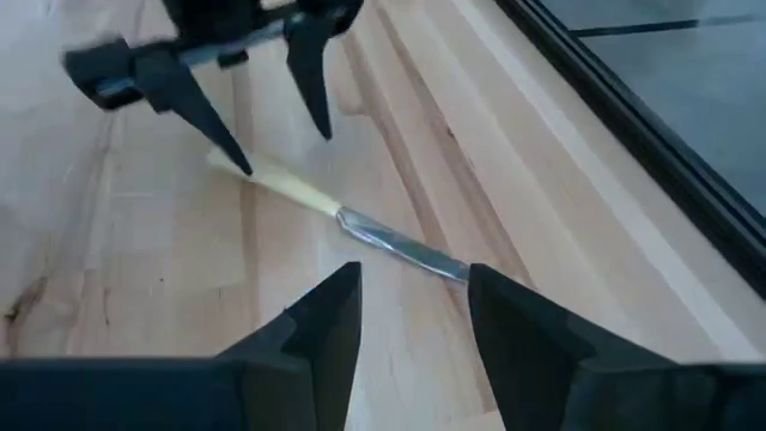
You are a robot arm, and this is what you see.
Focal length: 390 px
How far in front of the tool tip does the knife seen at (x=341, y=216) sit along the approach axis, ignoring sideways offset? Round it.
=> Looks like 15 cm.
Is the knife seen at (x=341, y=216) left or right of the gripper, and by how much? Round it.
=> 4 cm left.
